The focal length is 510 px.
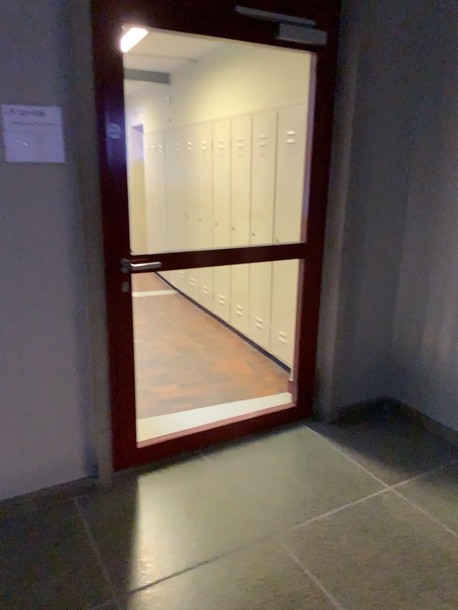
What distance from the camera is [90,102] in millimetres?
1978

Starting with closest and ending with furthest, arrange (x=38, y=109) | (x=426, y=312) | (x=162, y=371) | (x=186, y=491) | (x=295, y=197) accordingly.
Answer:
(x=38, y=109) → (x=186, y=491) → (x=426, y=312) → (x=295, y=197) → (x=162, y=371)

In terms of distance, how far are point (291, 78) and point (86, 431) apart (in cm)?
252

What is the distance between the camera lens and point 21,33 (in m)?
1.84

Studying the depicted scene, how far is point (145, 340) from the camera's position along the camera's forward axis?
439 cm

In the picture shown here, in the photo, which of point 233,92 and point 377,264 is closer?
point 377,264

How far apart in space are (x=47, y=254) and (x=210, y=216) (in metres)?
2.92

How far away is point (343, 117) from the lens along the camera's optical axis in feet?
8.57

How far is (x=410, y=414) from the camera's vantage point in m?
3.07

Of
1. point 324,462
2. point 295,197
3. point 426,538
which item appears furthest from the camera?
point 295,197

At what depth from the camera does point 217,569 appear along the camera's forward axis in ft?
6.35

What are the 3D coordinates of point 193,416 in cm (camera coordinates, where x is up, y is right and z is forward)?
(-73, -21, 311)

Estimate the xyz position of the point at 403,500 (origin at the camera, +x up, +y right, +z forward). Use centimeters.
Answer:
(-93, 81, 233)

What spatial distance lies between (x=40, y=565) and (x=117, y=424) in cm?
70

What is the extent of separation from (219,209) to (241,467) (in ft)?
8.62

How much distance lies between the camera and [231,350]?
425 cm

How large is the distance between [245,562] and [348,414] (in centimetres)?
136

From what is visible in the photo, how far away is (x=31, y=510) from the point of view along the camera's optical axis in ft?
7.31

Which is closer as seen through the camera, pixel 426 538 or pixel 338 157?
pixel 426 538

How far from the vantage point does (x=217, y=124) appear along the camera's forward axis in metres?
4.46

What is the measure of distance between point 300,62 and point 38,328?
7.68ft

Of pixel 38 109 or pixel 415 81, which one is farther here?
pixel 415 81

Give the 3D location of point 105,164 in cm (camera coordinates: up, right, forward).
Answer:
(56, -51, 211)
